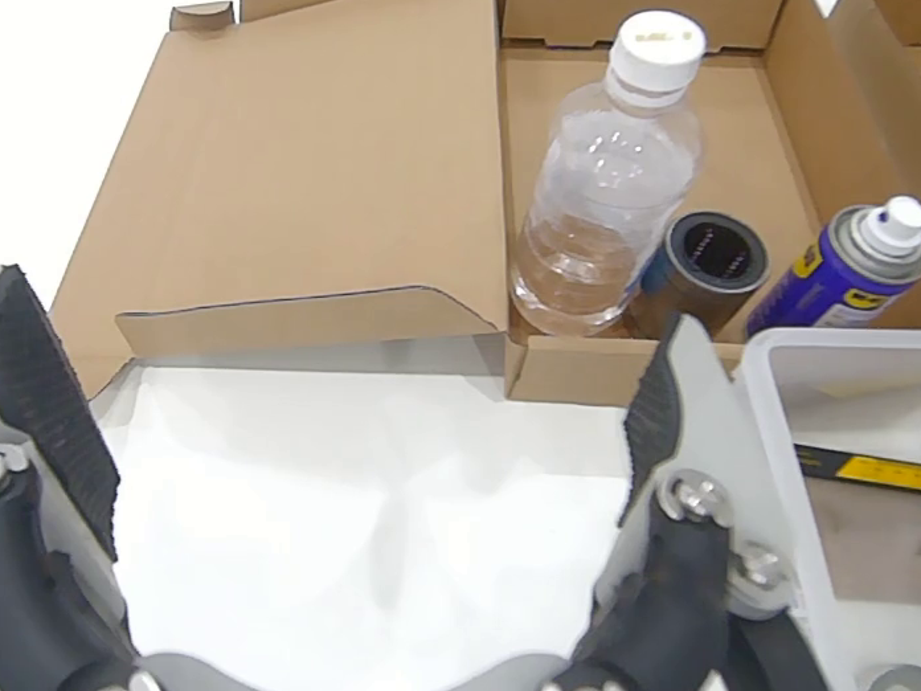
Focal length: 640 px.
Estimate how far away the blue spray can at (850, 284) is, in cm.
29.4
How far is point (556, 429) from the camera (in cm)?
33.8
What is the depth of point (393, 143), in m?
0.384
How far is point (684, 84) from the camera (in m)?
0.231
